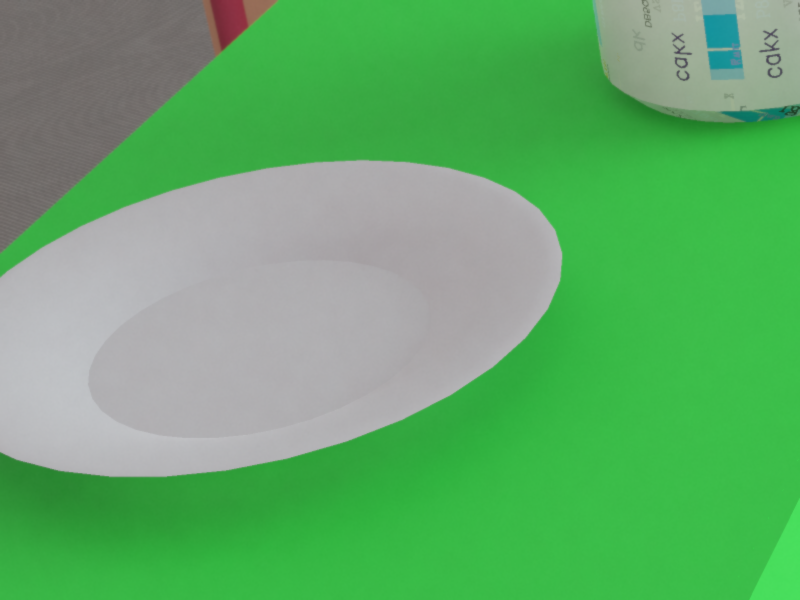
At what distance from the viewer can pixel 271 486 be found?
51.4 centimetres

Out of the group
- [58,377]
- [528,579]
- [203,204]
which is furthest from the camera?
[203,204]

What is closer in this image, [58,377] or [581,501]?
[581,501]

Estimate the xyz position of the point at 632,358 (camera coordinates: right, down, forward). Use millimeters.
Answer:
(50, 13, 534)

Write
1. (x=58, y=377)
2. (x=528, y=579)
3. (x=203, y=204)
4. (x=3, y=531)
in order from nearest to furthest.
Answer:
(x=528, y=579)
(x=3, y=531)
(x=58, y=377)
(x=203, y=204)

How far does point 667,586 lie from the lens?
458 millimetres

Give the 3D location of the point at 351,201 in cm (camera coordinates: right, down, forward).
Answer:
(-1.2, -2.4, 60.1)

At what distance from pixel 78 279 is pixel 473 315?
0.345ft

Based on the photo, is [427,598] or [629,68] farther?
[629,68]

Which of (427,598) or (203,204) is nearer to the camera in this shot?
(427,598)

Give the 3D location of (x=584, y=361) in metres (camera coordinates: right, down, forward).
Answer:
(0.040, 0.013, 0.536)

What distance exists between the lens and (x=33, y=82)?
13.898ft

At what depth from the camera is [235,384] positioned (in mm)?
547

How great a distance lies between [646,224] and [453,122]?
9.0cm

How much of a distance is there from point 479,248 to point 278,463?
78mm

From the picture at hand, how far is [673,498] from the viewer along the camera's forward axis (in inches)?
19.04

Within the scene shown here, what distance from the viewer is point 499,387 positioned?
0.533m

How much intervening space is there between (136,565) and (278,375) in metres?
0.067

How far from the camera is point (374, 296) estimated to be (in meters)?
0.572

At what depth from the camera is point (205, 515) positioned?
50.9cm

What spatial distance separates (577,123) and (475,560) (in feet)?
0.645

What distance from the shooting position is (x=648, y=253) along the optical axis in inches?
22.64

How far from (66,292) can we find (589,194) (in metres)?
0.129
